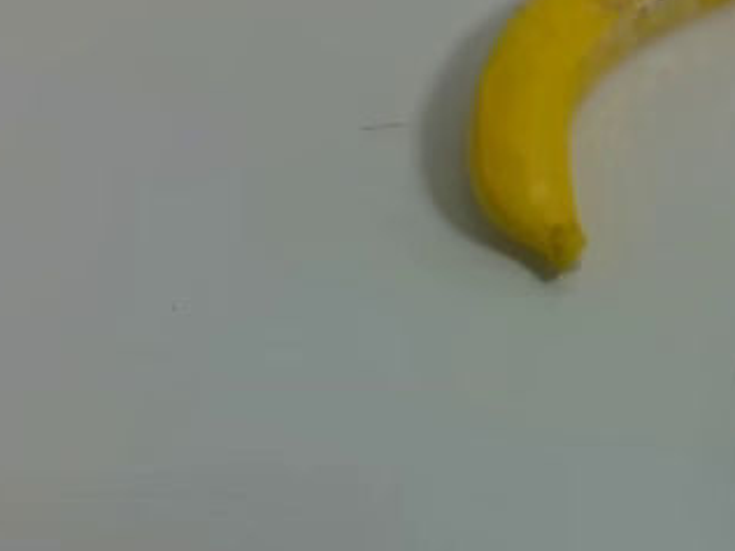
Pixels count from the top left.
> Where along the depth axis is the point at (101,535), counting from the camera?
Roughly 38 cm from the viewpoint.
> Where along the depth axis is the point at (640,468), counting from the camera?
Roughly 38 cm from the viewpoint.
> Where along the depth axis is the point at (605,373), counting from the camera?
Roughly 40 cm from the viewpoint.
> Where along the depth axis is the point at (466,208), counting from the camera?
Roughly 43 cm from the viewpoint.
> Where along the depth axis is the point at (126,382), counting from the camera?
Roughly 41 cm from the viewpoint.
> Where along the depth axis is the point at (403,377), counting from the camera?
Roughly 40 cm from the viewpoint.
